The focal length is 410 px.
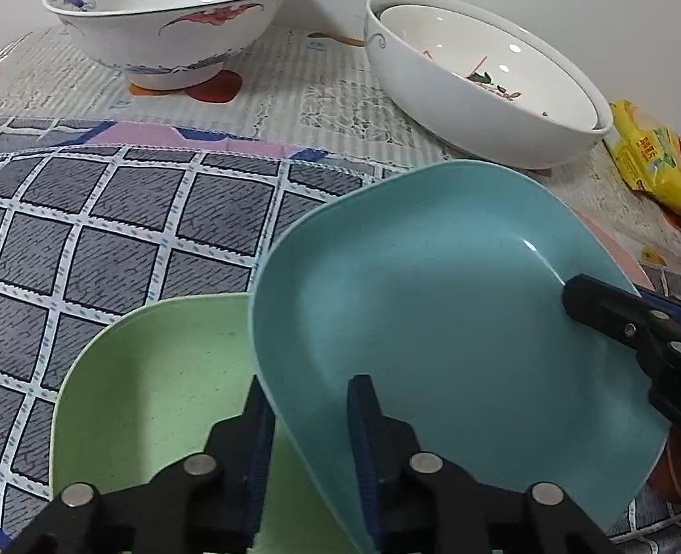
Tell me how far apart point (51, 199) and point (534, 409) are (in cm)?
22.3

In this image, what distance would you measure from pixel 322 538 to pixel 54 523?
0.304ft

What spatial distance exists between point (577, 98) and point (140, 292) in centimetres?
33.6

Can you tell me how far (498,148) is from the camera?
0.223 m

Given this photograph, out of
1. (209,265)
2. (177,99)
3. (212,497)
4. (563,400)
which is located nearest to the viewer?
(212,497)

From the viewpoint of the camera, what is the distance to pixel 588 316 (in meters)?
0.138

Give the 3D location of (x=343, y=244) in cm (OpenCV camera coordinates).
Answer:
(0.1, -1.1, 14.0)

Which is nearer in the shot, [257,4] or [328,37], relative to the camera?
[257,4]

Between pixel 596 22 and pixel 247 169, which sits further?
pixel 596 22

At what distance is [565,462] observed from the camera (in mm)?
114

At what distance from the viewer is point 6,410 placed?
11.5 centimetres

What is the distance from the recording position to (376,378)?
0.425 ft

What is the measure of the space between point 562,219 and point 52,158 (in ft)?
0.805

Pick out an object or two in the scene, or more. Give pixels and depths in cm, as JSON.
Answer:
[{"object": "checked cloth", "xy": [54, 236], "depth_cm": 14.6}, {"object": "blue squarish plate", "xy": [422, 302], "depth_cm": 14.3}, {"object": "green plate", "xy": [159, 388], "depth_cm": 12.9}]

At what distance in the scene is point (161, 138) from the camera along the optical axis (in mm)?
195

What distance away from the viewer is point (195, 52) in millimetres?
199

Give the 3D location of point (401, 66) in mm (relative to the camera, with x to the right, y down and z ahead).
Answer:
(37, -121, 209)

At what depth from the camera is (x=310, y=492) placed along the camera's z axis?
0.407 ft
